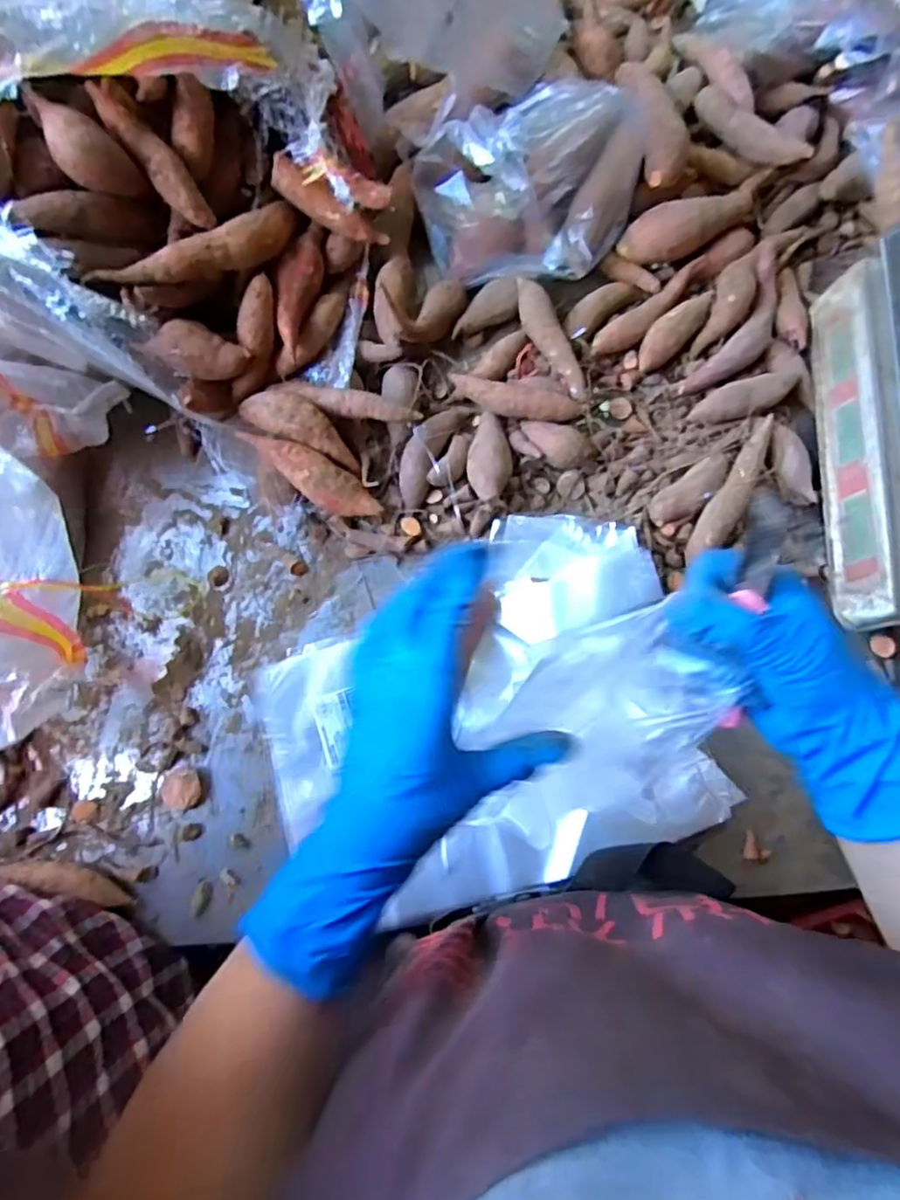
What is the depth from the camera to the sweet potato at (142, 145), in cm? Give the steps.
Opposite edges: (91, 80), (208, 229)
True size across the view ~ 14.2 cm
Apparent size = sqrt((208 - 91)**2 + (229 - 80)**2) = 189 px
Focal length ~ 630 px
Depth = focal length * true size / apparent size = 630 * 14.2 / 189 = 47.3 cm
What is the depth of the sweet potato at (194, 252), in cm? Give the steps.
Opposite edges: (88, 281), (286, 204)
True size across the view ~ 17.0 cm
Apparent size = sqrt((286 - 88)**2 + (281 - 204)**2) = 212 px
Depth = focal length * true size / apparent size = 630 * 17.0 / 212 = 50.5 cm
